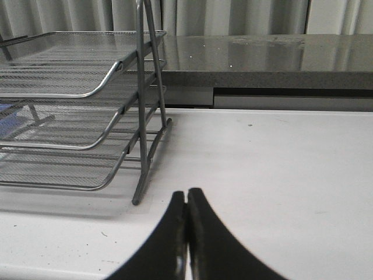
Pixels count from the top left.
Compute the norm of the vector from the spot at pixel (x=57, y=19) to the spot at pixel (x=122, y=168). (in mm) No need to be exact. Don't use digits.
One thousand sixty-seven millimetres
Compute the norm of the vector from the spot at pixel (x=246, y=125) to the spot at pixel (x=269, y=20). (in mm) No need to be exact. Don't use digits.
Eight hundred eleven millimetres
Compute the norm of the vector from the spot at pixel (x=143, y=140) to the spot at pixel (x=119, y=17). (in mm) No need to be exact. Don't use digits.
One thousand twenty-four millimetres
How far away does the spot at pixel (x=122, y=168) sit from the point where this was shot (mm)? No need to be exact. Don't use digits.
Four hundred eighty millimetres
